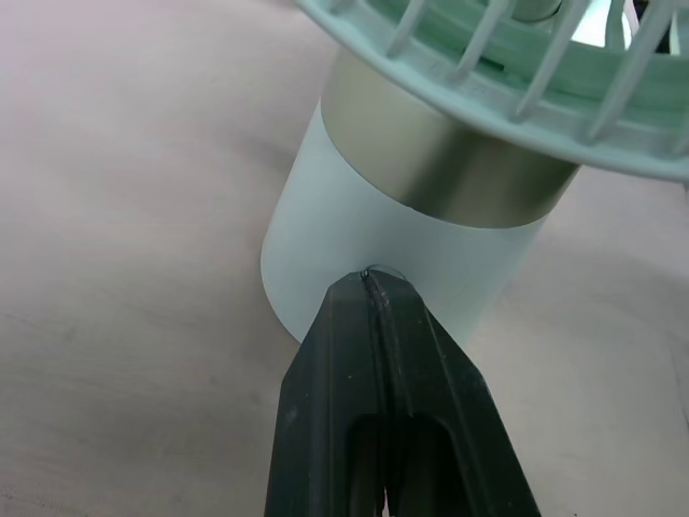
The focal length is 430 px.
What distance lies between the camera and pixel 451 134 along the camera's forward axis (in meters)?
0.077

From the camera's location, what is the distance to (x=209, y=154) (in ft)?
0.546

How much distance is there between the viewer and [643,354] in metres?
0.167

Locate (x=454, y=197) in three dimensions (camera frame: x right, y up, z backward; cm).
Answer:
(2.3, 1.3, -8.6)

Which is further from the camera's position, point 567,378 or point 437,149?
point 567,378

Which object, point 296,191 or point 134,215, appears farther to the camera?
point 134,215

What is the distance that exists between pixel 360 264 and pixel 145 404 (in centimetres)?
6.5

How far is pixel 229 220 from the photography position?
0.149 metres

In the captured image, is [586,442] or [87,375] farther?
[586,442]

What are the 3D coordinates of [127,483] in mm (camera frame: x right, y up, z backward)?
(-49, -51, -95)

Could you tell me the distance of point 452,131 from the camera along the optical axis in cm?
7.7

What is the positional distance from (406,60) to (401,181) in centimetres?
3.0

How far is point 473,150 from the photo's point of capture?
0.079m

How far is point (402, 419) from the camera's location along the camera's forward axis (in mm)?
57

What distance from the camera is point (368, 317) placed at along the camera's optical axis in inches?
2.87

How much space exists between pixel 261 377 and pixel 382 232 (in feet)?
0.182

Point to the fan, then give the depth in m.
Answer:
(430, 205), 0.087 m

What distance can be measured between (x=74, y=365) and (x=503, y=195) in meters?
0.111
